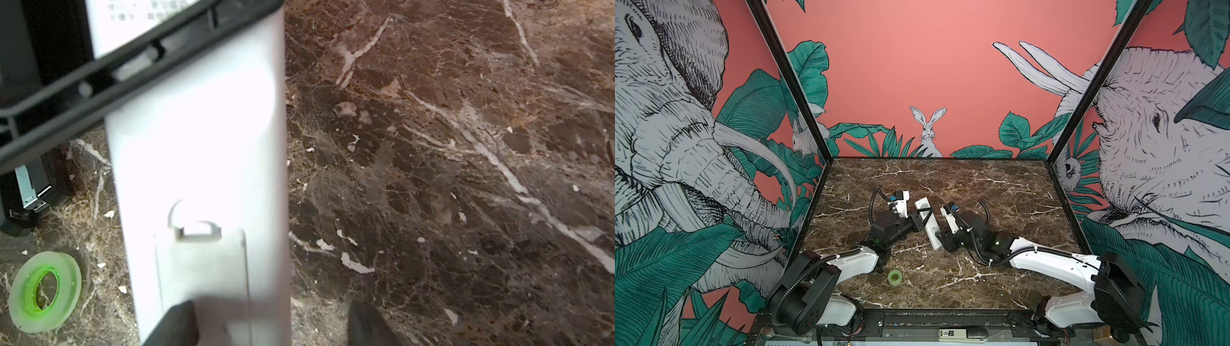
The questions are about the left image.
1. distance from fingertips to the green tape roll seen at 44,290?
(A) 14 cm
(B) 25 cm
(B)
